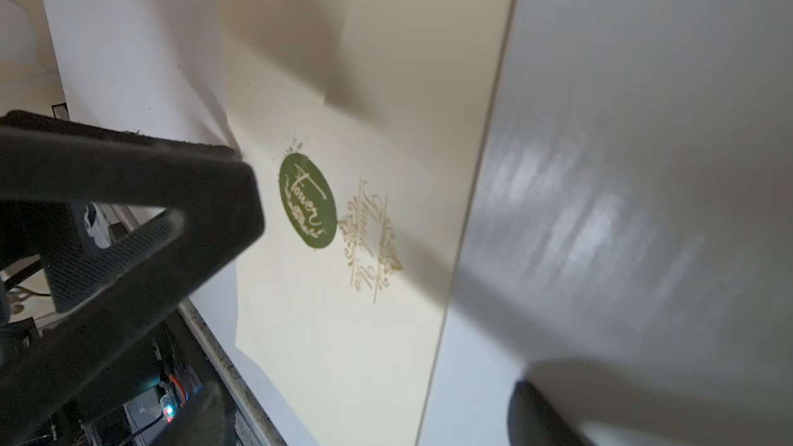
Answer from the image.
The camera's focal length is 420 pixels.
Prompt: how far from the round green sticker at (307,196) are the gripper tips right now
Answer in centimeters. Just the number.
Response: 6.5

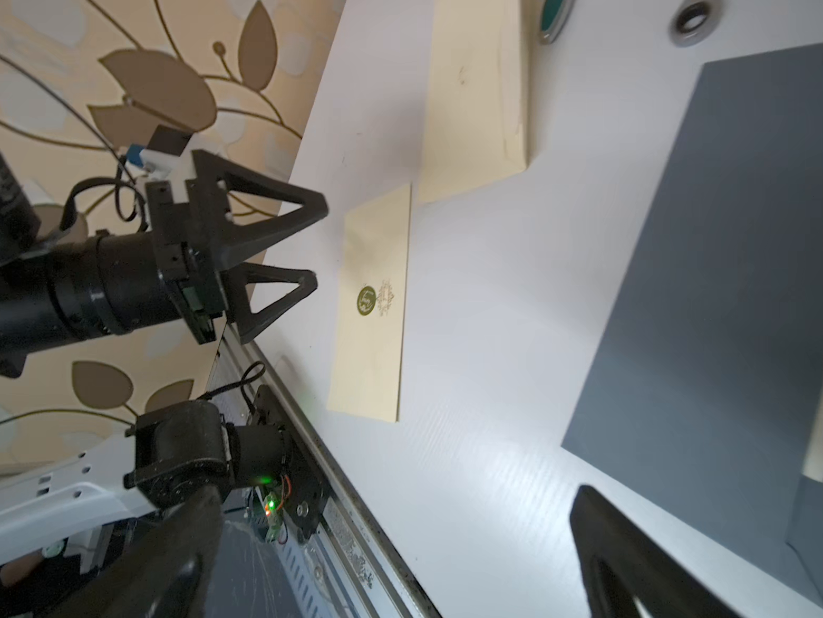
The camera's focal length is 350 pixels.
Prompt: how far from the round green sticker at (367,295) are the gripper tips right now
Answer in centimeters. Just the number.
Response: 28.9

